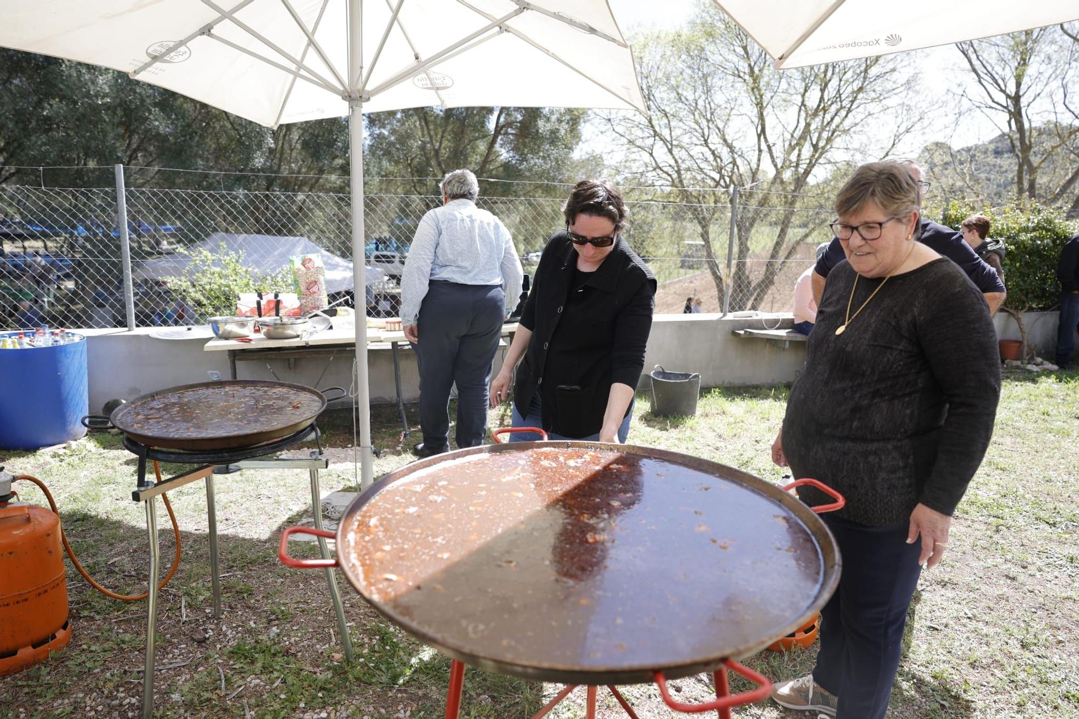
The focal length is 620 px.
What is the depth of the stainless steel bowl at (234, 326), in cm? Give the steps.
Edges: (208, 322), (255, 322)
Actual size ~ 38.1 cm
Size in the image = 255 - 208 = 47 px
Depth = focal length * actual size / size in the image = 620 * 38.1 / 47 = 502.6 cm
